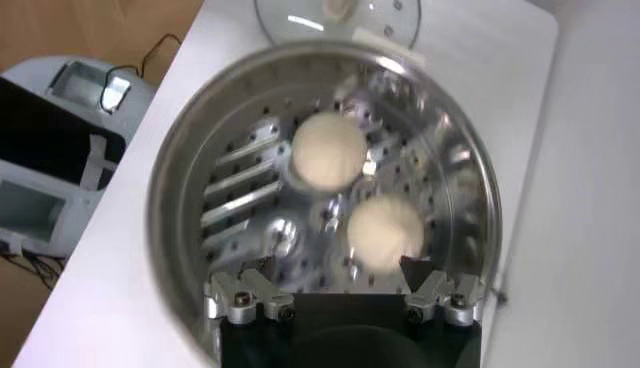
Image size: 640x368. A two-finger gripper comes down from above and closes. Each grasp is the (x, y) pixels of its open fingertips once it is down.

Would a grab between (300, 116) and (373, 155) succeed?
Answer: Yes

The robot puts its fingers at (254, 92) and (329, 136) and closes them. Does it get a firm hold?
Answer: No

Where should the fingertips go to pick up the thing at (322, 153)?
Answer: [[290, 130], [364, 176]]

